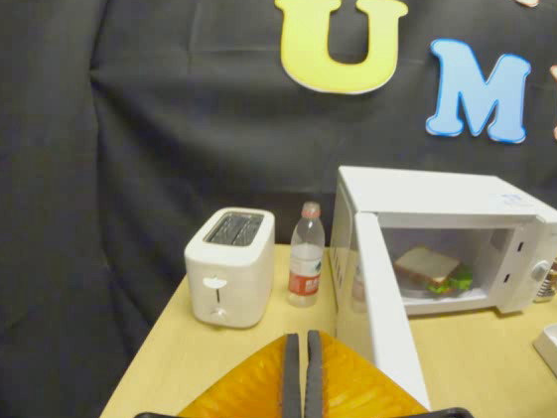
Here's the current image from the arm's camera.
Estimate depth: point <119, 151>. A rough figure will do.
0.78m
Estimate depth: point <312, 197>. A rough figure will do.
0.82m
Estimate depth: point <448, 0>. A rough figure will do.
0.62m
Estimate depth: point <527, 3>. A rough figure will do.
0.57m
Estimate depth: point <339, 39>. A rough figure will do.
0.71m
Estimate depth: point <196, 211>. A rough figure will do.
0.86m
